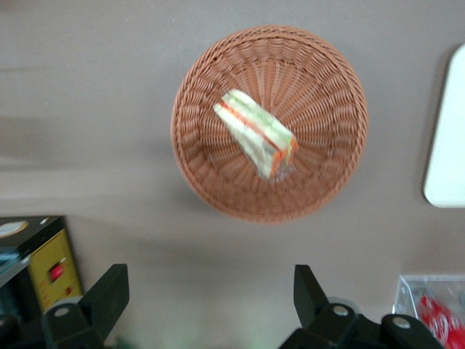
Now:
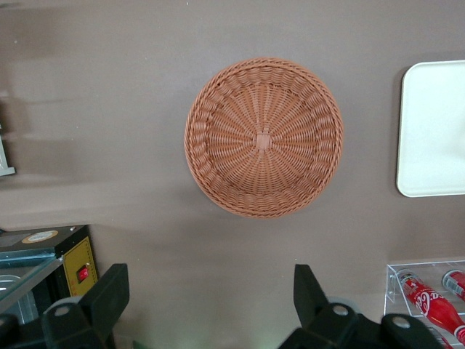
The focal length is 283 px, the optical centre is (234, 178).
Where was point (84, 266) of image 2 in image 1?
[58, 263]
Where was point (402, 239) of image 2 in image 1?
[421, 251]
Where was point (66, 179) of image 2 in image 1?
[36, 163]
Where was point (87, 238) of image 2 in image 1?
[63, 230]
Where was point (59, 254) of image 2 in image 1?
[25, 254]
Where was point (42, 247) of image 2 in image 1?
[3, 246]
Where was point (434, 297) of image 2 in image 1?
[454, 323]
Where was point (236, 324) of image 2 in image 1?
[227, 327]
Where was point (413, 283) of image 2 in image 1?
[428, 303]
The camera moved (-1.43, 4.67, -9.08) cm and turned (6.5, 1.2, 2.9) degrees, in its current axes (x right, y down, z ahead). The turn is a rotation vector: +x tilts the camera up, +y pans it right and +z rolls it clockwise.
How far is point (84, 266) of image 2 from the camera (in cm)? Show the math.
Match in image 1: (58, 263)
Lens distortion: small
Without the rotation = (58, 263) rotated by (-6.5, -1.2, -2.9) degrees = (47, 311)
Parallax in y = 311 - 266 = 45 px
Pixels from centre = 311 - 178 = 133 px
Depth = (focal length * move down - pixels from centre * move ahead) / parallax = (283 * 4.67 - 133 * (-9.08)) / 45 = (1321.61 - (-1207.64)) / 45 = 2529.25 / 45 = 56.2 cm
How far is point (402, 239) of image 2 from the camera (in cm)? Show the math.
Match in image 1: (421, 251)
Lens distortion: small
Without the rotation = (421, 251) rotated by (-6.5, -1.2, -2.9) degrees = (423, 275)
Parallax in y = 275 - 239 = 36 px
Pixels from centre = 275 - 178 = 97 px
Depth = (focal length * move down - pixels from centre * move ahead) / parallax = (283 * 4.67 - 97 * (-9.08)) / 36 = (1321.61 - (-880.76)) / 36 = 2202.37 / 36 = 61.2 cm
